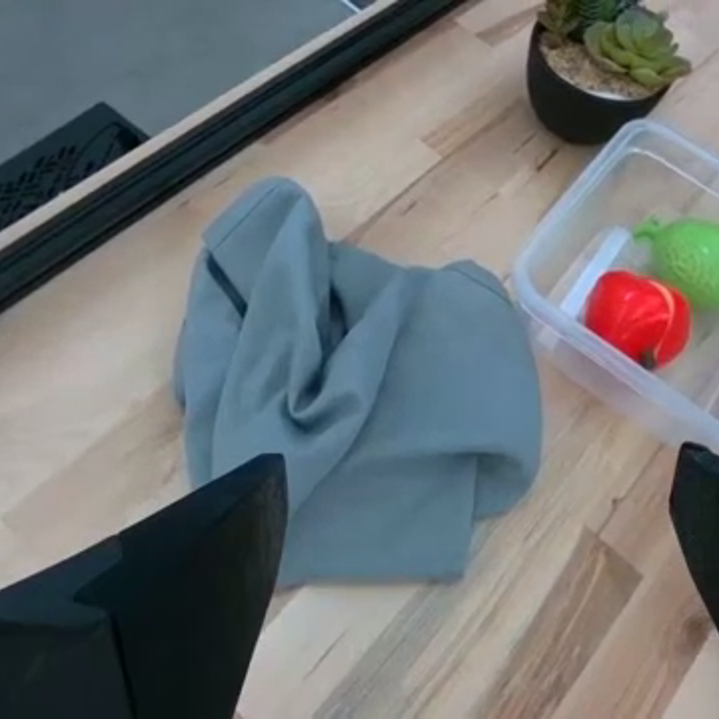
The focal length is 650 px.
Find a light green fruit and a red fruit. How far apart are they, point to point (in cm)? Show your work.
Light green fruit: at (704, 260), depth ≈ 39.6 cm
Red fruit: at (638, 310), depth ≈ 35.5 cm
Offset in the image plane ≈ 6.5 cm
Depth offset = 39.6 - 35.5 = 4.1 cm
Distance = √(offset in the image plane² + depth offset²) = √(6.5² + 4.1²) = 7.7 cm
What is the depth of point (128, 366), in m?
0.355
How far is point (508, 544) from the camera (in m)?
0.346
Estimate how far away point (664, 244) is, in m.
0.412
